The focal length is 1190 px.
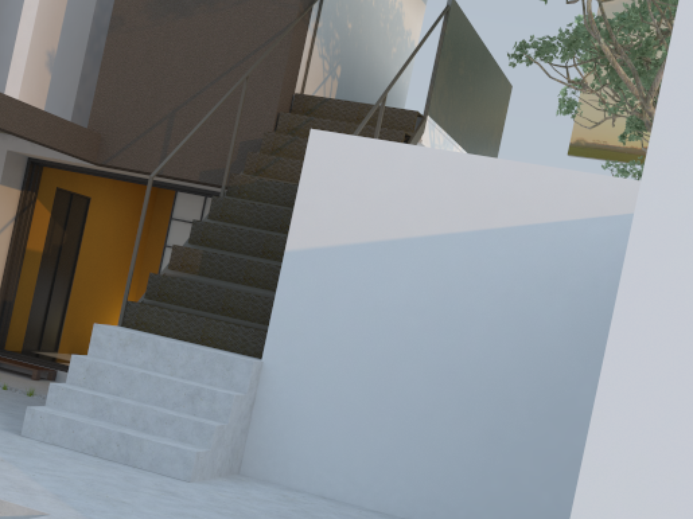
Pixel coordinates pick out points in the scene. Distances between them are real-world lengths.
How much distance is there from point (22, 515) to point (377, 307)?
2.81 metres

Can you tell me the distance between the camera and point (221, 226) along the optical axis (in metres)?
8.72

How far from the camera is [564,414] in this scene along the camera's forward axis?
273 inches

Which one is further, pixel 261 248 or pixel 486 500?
pixel 261 248

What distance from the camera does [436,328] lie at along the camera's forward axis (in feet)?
23.7

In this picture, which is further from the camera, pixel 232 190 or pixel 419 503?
pixel 232 190

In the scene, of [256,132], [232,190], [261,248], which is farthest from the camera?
[256,132]

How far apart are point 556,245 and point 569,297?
0.32 metres

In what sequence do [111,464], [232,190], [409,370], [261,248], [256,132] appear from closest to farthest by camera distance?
1. [111,464]
2. [409,370]
3. [261,248]
4. [232,190]
5. [256,132]

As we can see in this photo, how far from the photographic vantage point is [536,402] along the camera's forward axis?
6999 millimetres

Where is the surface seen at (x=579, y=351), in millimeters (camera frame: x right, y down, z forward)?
(1353, 538, 6958)

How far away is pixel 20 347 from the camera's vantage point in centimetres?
1191

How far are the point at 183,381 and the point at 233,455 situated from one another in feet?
1.82

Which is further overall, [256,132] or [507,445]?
[256,132]

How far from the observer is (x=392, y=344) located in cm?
729

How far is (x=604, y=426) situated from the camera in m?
2.96

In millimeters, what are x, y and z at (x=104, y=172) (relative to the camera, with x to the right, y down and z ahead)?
(-2289, -819, 11177)

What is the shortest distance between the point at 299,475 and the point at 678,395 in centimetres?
470

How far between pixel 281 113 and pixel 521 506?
4.34m

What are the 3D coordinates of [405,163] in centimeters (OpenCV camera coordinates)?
(36, -59, 739)

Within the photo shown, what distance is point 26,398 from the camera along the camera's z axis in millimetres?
8911

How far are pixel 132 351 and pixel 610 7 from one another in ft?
53.1

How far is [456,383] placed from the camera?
715cm
